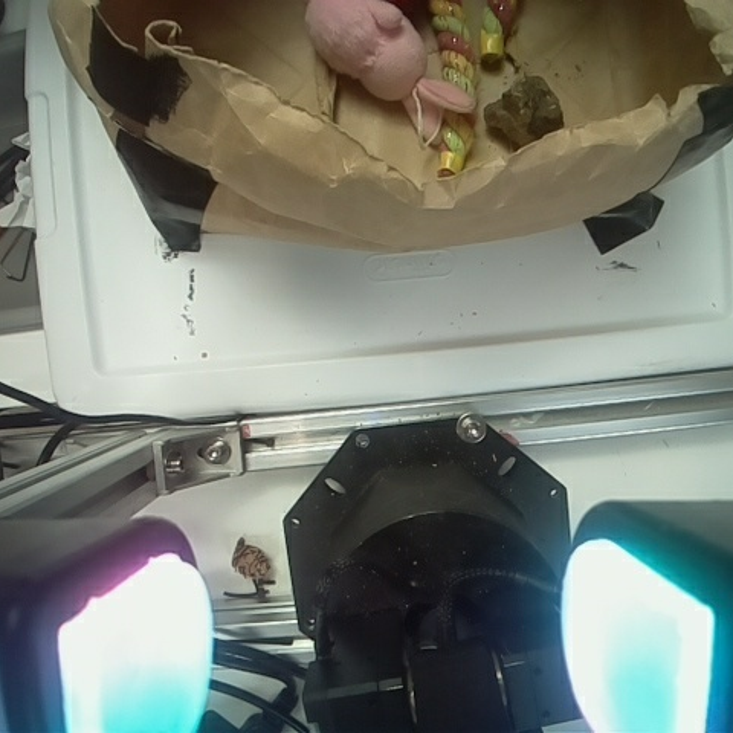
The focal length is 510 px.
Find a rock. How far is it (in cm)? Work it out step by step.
Position in the image: (527, 112)
Opposite edges: (488, 129), (554, 95)
Size in the image = √((554 - 488)² + (129 - 95)²) = 74 px
True size ≈ 3.8 cm
Depth = focal length × true size / size in the image = 510 × 3.8 / 74 = 26.2 cm
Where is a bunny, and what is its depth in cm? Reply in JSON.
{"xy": [377, 46], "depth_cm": 24.3}
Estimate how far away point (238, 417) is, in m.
0.315
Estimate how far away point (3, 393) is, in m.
0.360
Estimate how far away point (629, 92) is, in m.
0.268
